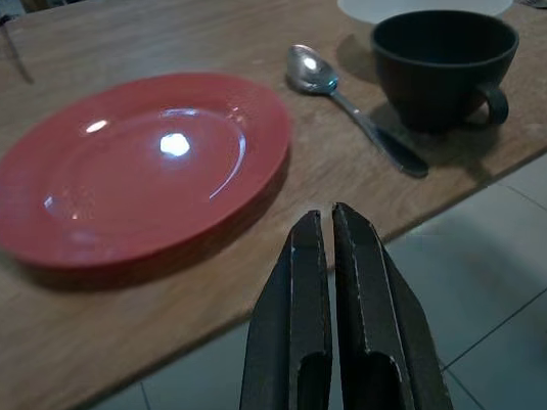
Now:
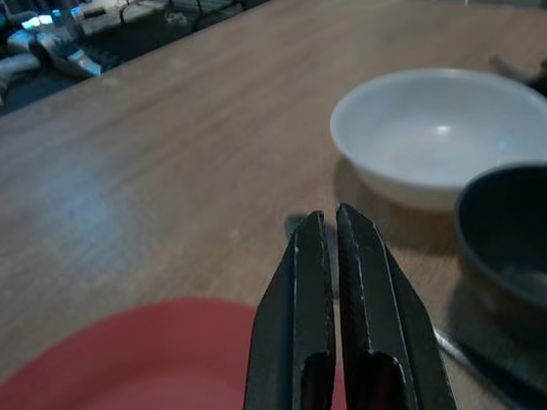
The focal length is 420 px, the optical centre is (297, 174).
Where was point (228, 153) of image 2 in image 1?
[275, 23]
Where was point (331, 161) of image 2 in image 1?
[344, 35]
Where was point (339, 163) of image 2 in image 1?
[349, 36]
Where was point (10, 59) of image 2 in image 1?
out of view
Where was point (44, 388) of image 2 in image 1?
[123, 99]
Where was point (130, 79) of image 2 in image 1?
out of view
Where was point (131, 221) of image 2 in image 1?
[196, 48]
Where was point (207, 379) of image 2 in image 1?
[209, 105]
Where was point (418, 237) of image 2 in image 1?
[381, 75]
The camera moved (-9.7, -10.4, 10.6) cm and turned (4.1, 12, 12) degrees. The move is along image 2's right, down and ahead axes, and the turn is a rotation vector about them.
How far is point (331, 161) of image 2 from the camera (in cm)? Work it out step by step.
In image 1: (344, 35)
Lens distortion: small
Corrected for the turn = (344, 35) rotated by (-4.1, -12, -12) degrees = (230, 69)
Disparity in x = 230 - 331 = -101 px
Pixels from centre = 230 - 297 = -67 px
Depth = (focal length * move right - pixels from centre * move ahead) / disparity = (420 * (-9.7) - (-67) * 10.6) / (-101) = (-4074 - (-710.2)) / (-101) = -3363.8 / (-101) = 33.3 cm
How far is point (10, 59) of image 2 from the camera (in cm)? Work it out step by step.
In image 1: out of view, so can't triangulate
Estimated depth ~ 124.0 cm
